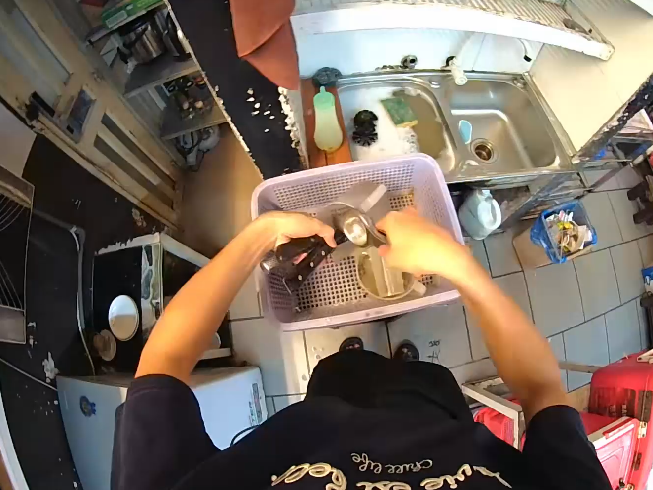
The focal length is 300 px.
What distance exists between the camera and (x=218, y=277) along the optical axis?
37.1 cm

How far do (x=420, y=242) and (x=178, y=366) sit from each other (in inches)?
12.10

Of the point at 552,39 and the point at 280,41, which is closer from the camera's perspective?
the point at 280,41

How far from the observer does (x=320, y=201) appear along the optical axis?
620 millimetres

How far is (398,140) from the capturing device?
833 millimetres

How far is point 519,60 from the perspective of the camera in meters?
0.79

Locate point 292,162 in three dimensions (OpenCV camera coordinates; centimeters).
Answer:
(-8.0, -18.8, 67.8)

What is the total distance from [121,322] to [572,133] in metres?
1.90

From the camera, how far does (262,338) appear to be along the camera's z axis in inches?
58.50

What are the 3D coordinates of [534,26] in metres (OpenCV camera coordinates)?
(0.425, -0.465, 0.397)

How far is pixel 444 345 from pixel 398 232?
131.2 cm

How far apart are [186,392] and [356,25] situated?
613 mm

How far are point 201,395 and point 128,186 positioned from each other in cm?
121.7

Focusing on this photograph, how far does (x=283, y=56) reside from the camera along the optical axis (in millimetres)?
340

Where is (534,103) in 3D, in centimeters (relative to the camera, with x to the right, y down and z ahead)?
(73.4, -51.2, 80.9)

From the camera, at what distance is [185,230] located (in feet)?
6.68

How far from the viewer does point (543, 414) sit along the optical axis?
9.59 inches

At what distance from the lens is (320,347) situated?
5.047 feet

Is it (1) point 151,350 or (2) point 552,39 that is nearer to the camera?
(1) point 151,350

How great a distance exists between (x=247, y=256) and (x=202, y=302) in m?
0.10
